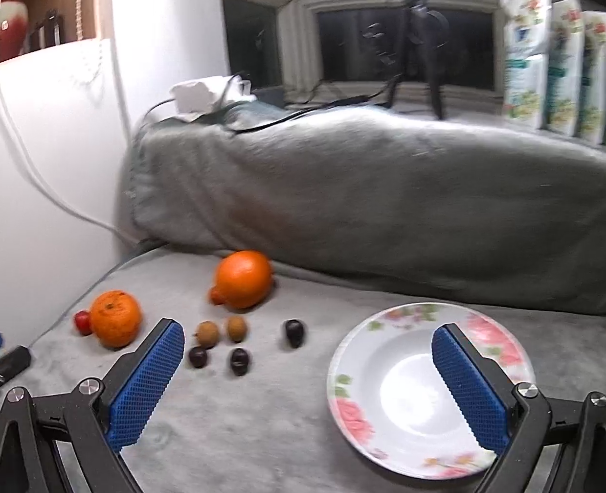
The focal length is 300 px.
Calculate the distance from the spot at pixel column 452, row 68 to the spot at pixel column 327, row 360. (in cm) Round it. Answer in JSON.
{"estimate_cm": 101}

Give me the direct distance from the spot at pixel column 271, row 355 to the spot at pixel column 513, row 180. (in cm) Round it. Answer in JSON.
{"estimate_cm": 30}

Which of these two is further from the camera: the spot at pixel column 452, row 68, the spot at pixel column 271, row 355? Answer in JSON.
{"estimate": "spot at pixel column 452, row 68"}

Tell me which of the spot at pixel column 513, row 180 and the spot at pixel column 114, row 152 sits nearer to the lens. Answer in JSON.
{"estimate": "spot at pixel column 513, row 180"}

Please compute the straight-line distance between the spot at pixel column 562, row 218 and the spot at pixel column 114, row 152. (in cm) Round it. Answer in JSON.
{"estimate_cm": 63}

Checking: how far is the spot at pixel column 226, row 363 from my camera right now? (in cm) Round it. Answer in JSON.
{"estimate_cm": 29}

